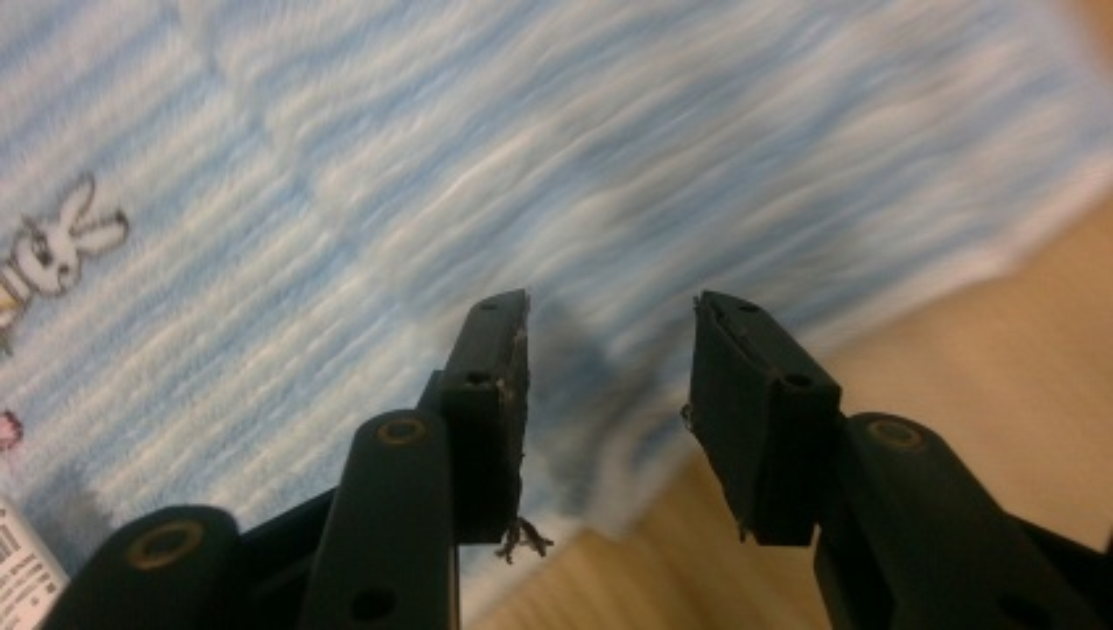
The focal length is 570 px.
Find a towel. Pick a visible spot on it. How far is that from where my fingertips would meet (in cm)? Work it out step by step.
Where the fingertips would meet: pixel (600, 358), depth ~ 11.2 cm
Towel: pixel (526, 158), depth ~ 13.4 cm
Forward = object depth - fingertip depth = 13.4 - 11.2 = 2.2 cm
Right of the fingertips ~ -1.6 cm
Down from the fingertips ~ -4.5 cm
Distance = sqrt(forward**2 + right**2 + down**2) = sqrt(2.2**2 + (-1.6)**2 + (-4.5)**2) = 5.3 cm
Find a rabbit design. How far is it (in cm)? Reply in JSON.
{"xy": [59, 242], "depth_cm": 13.5}
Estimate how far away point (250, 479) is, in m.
0.131
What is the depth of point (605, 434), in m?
0.130
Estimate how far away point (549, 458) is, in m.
0.130
